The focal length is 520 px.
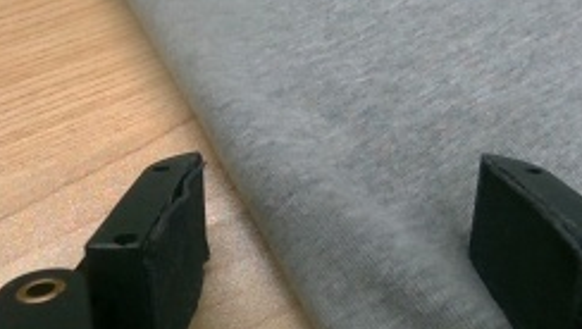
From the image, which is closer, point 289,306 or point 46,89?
point 289,306

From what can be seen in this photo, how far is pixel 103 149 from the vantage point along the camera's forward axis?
0.393ft

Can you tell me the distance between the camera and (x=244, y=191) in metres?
0.10

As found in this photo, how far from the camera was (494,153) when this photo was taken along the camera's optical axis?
0.10 metres

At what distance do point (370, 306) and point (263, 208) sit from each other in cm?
2.6

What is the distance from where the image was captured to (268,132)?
0.10 m

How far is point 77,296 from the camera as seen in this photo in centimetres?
6.3

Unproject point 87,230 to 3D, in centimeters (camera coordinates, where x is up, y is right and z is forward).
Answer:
(-1.4, -4.3, 11.0)

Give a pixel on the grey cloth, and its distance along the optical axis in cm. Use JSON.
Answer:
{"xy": [452, 32], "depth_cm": 13.0}

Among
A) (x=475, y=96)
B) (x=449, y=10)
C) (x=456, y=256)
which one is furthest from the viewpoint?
(x=449, y=10)

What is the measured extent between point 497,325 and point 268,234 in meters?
0.04

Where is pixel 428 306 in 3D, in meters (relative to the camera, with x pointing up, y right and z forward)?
(-0.024, 0.023, 0.086)

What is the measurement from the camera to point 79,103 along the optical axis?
126 mm

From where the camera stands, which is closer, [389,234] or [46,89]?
[389,234]

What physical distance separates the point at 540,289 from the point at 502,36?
0.243 ft

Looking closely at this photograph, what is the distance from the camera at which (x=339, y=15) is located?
13.5 cm

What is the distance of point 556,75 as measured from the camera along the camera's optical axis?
11.9cm

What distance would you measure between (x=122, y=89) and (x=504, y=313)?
9.9 cm
